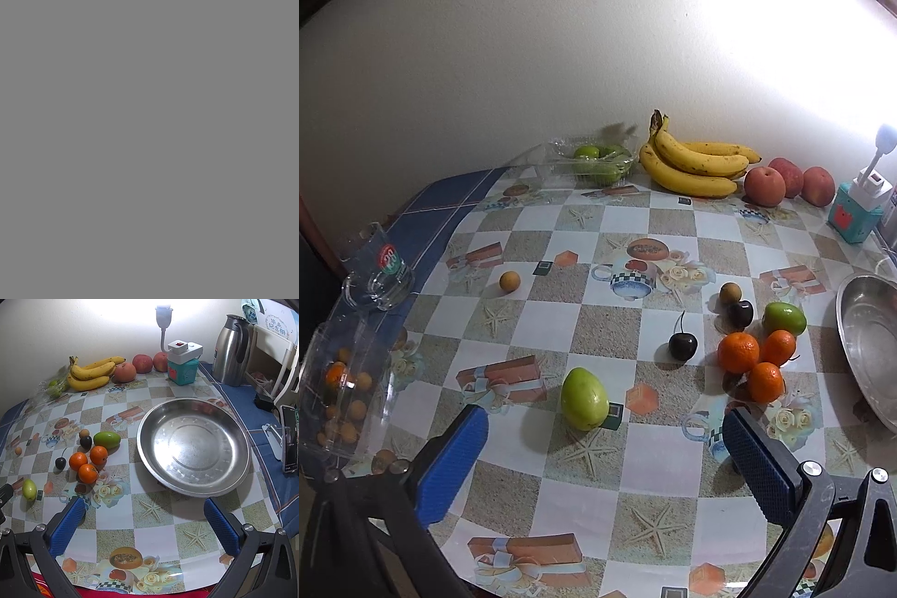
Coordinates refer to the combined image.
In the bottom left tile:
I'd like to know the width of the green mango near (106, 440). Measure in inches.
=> 1.5 inches.
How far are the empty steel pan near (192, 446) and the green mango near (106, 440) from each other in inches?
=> 7.0 inches.
